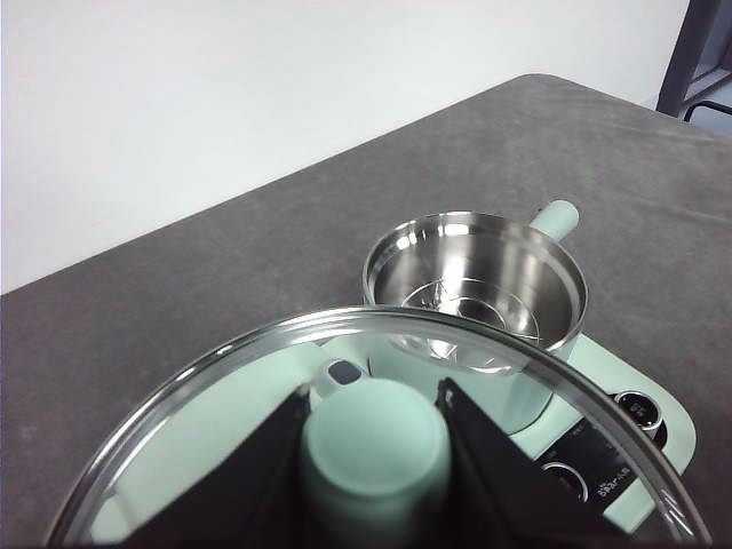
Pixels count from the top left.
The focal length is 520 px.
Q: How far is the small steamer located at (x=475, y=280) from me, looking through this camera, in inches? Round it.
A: Approx. 17 inches
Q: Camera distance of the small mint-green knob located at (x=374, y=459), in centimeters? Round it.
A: Approx. 9 centimeters
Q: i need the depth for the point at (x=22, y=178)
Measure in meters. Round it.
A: Approx. 0.52 meters
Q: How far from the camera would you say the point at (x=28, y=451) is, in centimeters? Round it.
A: Approx. 43 centimeters
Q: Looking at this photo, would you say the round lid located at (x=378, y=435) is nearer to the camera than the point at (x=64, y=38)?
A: Yep
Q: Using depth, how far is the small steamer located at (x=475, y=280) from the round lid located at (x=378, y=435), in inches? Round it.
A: Approx. 14 inches
